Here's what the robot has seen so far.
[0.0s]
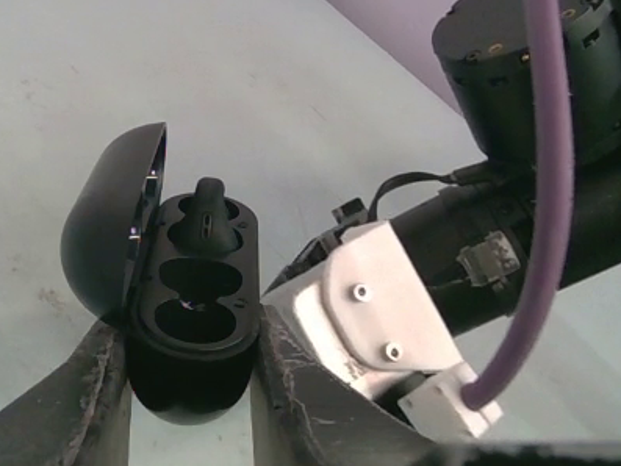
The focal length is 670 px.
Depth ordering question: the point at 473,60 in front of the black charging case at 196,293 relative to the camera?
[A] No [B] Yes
A
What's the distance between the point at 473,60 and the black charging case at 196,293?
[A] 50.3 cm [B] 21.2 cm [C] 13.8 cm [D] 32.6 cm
C
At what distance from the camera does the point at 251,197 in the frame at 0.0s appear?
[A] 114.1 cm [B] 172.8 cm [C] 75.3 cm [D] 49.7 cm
D
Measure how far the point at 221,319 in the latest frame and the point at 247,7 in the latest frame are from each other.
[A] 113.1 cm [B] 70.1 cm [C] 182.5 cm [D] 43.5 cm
B
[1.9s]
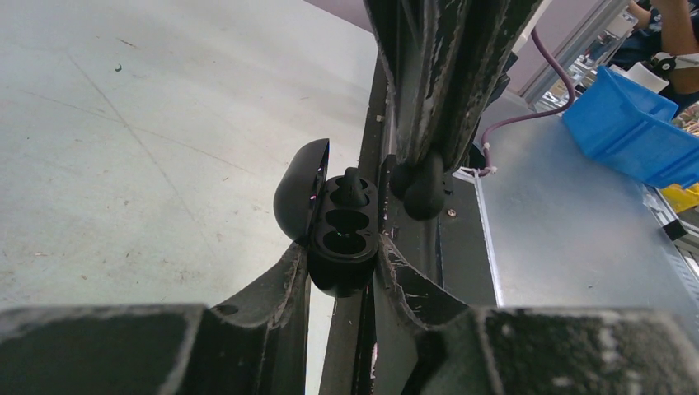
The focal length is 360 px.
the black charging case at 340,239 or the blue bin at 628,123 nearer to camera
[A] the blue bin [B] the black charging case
B
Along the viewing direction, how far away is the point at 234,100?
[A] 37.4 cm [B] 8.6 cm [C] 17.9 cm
A
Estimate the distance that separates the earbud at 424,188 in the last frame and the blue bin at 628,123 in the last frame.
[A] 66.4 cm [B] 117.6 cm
A
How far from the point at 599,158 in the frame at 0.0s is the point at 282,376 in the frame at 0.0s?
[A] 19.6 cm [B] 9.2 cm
A
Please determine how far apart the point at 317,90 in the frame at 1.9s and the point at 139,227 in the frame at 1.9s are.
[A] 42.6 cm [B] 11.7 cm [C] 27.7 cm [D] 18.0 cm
C
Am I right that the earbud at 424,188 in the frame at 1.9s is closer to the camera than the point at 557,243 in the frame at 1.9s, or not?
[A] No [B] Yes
B
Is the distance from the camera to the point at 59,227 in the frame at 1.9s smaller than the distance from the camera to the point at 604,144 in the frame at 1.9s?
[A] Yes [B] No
A
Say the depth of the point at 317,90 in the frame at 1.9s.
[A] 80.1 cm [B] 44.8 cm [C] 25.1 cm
B
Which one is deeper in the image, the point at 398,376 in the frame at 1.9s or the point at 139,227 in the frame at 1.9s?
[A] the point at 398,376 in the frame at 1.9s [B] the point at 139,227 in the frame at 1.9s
B
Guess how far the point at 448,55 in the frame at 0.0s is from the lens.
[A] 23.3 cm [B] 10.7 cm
A
